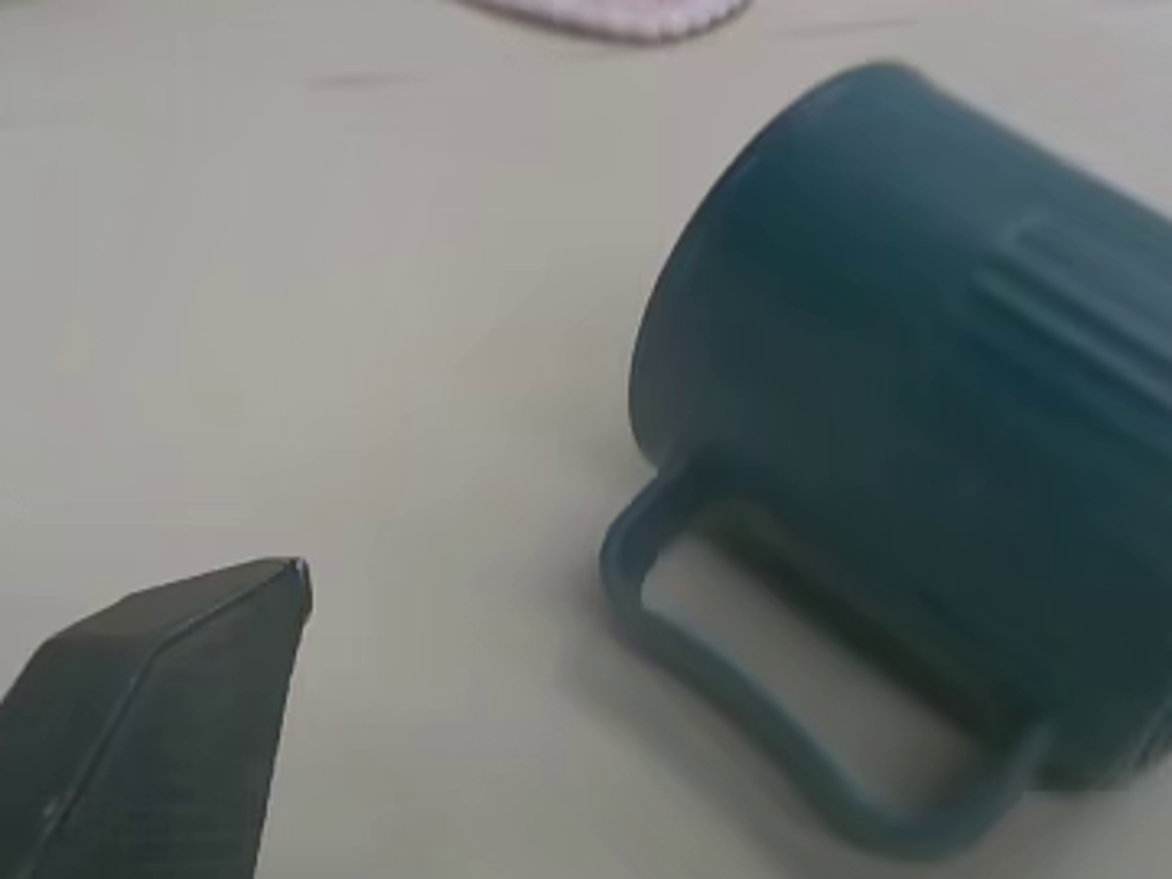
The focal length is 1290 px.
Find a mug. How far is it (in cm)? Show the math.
Position in the image: (971, 398)
Endpoints: (794, 779), (1129, 201)
Size in the image = √((1129 − 794)² + (779 − 201)²) = 668 px
Physical size ≈ 9.5 cm
Distance = focal length × physical size / size in the image = 1290 × 9.5 / 668 = 18.3 cm
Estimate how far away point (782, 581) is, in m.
0.22
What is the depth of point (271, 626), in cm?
9.3
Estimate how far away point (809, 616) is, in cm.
21.2
